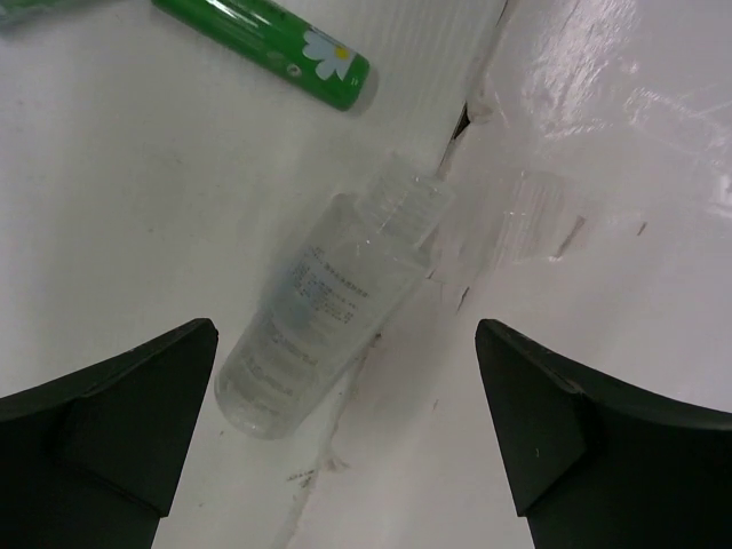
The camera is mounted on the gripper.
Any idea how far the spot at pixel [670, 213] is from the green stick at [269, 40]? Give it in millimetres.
~156 millimetres
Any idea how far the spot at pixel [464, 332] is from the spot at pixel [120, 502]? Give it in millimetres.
~141 millimetres
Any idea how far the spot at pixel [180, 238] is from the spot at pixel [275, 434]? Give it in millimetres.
~88 millimetres
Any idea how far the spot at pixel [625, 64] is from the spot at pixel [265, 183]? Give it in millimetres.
~132 millimetres
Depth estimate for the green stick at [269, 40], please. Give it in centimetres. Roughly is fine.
Depth: 14 centimetres.
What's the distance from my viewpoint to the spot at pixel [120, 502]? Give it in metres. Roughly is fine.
It's about 0.09 metres away.
